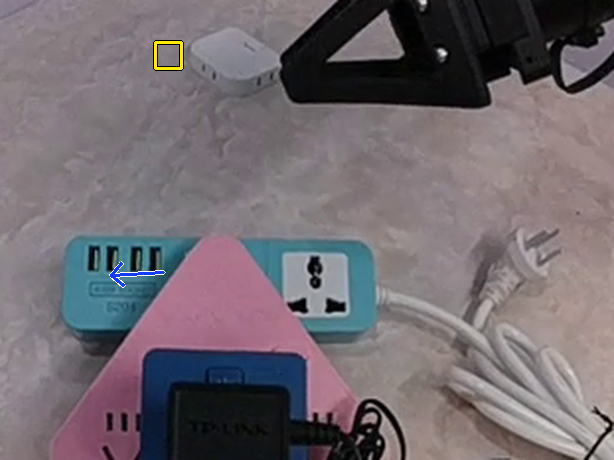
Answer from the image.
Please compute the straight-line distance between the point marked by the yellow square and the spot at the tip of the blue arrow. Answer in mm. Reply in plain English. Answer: I get 259 mm.
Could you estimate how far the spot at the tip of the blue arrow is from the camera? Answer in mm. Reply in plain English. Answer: Roughly 337 mm.
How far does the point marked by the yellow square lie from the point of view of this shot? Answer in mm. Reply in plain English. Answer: I'd say 539 mm.
